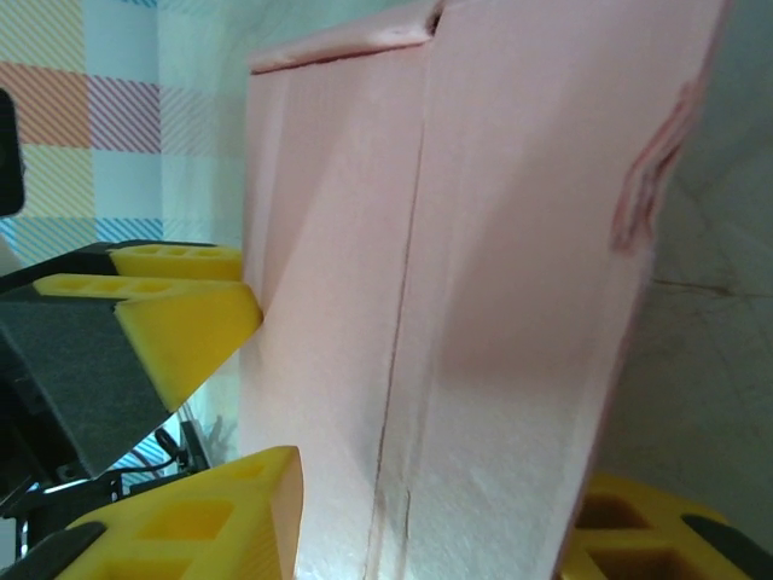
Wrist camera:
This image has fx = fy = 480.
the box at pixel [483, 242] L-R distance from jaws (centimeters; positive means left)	-1.3
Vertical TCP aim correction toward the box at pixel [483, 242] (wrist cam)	up
